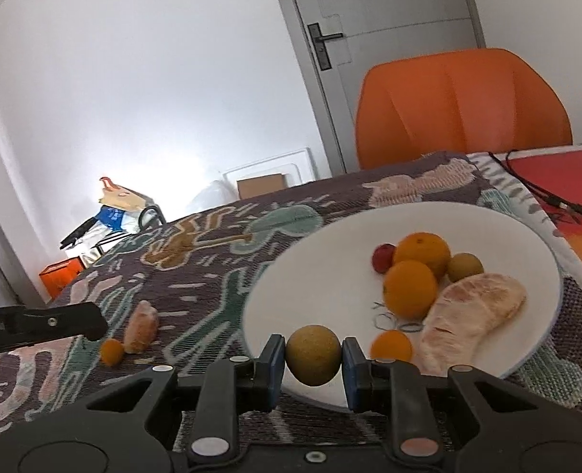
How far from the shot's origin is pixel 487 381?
0.073 metres

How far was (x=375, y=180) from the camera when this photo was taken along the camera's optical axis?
1.539 ft

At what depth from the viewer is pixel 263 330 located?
21.8cm

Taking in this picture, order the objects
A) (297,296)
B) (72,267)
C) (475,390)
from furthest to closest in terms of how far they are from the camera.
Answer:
(72,267)
(297,296)
(475,390)

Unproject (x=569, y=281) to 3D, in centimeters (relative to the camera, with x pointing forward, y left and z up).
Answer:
(17.8, -18.0, -2.7)

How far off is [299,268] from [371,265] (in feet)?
0.191

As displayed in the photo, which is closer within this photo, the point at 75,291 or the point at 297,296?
the point at 297,296

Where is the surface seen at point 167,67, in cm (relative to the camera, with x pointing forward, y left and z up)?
(162.2, 64.8, 87.5)

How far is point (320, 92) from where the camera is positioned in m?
1.578

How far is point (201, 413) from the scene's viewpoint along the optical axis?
66 millimetres

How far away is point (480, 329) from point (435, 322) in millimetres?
27

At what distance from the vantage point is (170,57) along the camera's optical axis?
1.597 m

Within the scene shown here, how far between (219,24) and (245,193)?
0.881 metres

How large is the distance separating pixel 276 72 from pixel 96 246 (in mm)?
1453

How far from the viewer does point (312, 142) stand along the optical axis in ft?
5.603

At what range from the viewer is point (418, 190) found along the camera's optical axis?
1.290 ft

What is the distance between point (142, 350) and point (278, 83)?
1547 mm

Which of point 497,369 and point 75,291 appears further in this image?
point 75,291

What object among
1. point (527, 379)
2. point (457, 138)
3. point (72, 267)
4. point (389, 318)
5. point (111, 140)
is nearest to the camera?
point (527, 379)

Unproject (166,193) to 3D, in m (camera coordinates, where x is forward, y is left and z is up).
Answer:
(1.955, 0.713, 0.252)

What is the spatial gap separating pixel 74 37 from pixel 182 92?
2.805 feet

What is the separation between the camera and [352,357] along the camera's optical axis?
0.104 meters

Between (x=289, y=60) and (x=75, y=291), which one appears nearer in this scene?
(x=75, y=291)
